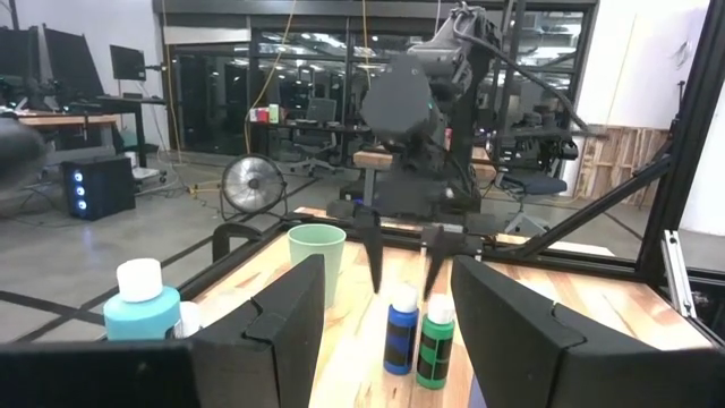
**Question:** Suppose the lens faces south horizontally: is the blue bottle at (142, 312) more to the east or west of the image centre?
**Answer:** east

**Question:** When shrinking the frame from the right edge only, which survives the crop longest, the green bottle at (438, 324) or the blue bottle at (142, 312)?
**Answer:** the blue bottle

